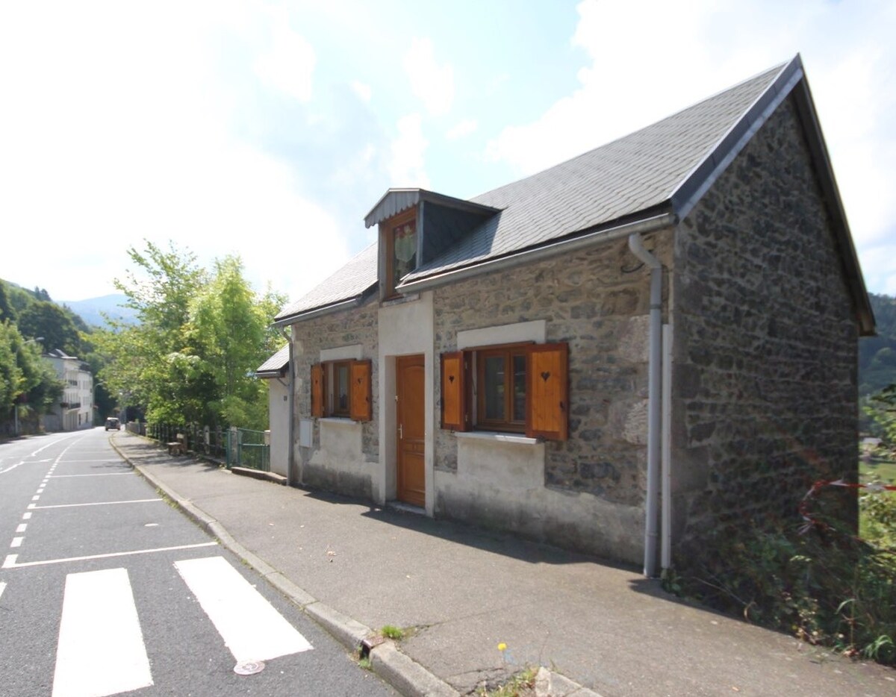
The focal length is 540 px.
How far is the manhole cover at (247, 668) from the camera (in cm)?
351.7
